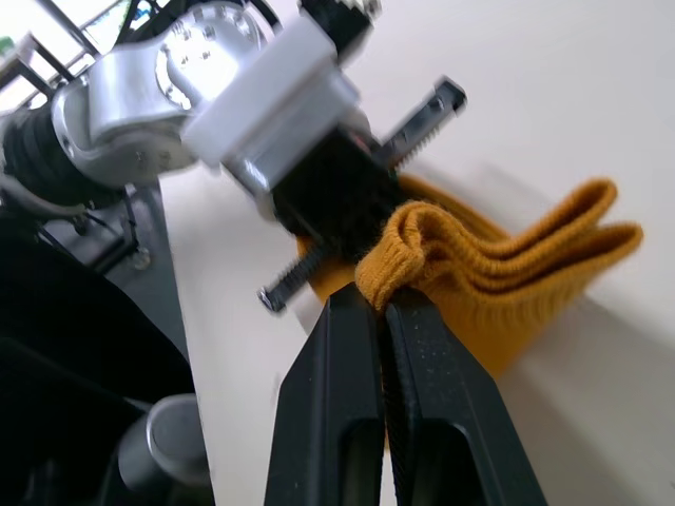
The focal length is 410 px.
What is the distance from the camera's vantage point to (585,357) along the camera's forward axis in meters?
0.14

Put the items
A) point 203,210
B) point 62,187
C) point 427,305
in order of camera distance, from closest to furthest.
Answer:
point 427,305, point 62,187, point 203,210

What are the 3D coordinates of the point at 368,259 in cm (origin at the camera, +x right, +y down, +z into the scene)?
(0.7, 0.2, 9.3)

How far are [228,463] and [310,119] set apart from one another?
0.15 meters

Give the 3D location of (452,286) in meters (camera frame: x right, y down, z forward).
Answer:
(0.030, 0.009, 0.104)

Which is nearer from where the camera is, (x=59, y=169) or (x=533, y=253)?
(x=533, y=253)

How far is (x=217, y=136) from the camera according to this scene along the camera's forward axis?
0.11 m

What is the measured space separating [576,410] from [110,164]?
237 mm

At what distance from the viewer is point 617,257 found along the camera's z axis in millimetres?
99

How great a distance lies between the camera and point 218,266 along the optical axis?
0.27 meters

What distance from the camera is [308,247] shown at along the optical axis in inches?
7.16

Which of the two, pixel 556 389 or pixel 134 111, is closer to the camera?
pixel 556 389

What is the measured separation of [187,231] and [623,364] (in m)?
0.28

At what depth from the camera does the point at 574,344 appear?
0.14 m

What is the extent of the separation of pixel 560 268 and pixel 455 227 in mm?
30

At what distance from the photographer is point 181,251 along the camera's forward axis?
0.30m

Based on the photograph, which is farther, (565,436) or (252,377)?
(252,377)

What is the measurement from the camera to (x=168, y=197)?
0.35 m

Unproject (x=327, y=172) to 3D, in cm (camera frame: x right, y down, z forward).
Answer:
(-0.3, -2.7, 14.1)

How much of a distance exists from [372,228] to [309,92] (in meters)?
0.06

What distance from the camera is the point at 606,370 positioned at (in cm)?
13.3

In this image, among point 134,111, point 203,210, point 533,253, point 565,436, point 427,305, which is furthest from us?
point 203,210

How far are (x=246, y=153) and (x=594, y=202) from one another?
9.0cm
